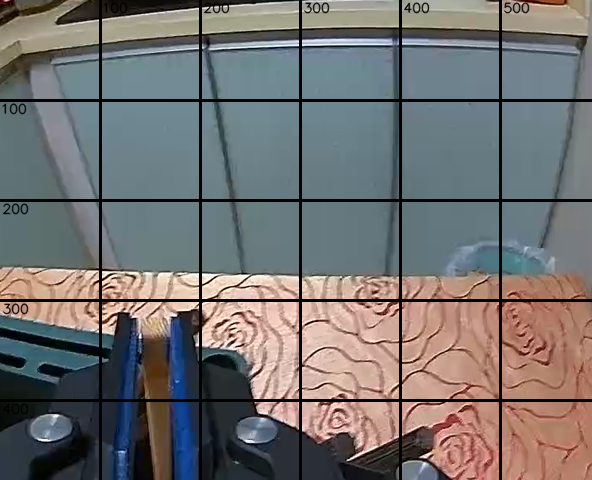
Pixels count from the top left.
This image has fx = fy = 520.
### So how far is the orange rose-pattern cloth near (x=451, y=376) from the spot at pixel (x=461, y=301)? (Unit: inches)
~3.3 in

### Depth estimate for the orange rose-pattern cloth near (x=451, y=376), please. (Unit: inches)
~16.1 in

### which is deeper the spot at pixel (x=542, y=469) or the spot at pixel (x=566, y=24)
the spot at pixel (x=566, y=24)

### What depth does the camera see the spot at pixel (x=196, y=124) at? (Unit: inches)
~42.1 in

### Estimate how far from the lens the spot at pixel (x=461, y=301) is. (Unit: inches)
~18.4 in

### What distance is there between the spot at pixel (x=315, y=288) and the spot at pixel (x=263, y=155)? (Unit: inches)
~25.8 in

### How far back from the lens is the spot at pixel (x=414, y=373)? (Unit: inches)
~16.3 in

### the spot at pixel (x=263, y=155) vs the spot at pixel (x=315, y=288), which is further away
the spot at pixel (x=263, y=155)

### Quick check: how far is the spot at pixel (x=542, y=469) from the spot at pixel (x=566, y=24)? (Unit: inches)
~31.5 in

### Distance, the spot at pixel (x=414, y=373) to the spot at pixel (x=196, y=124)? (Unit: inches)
~31.9 in

